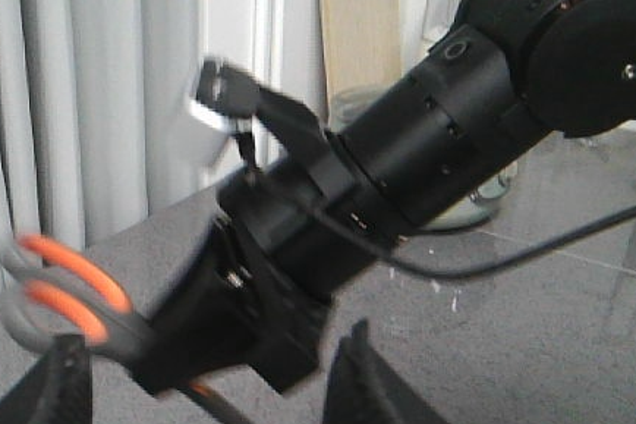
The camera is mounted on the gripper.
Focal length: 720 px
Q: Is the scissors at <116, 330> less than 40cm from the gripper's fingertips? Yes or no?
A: Yes
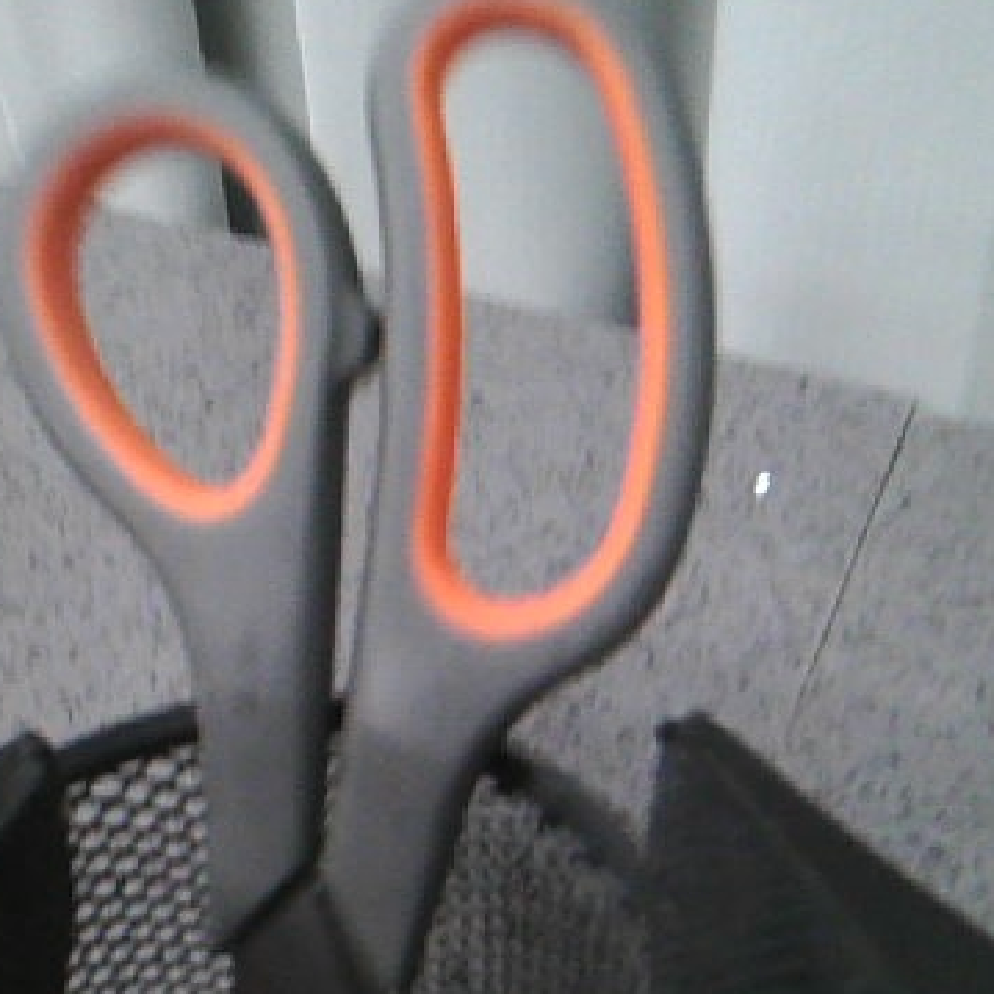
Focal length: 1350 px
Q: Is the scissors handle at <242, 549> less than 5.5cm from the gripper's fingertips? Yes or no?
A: Yes
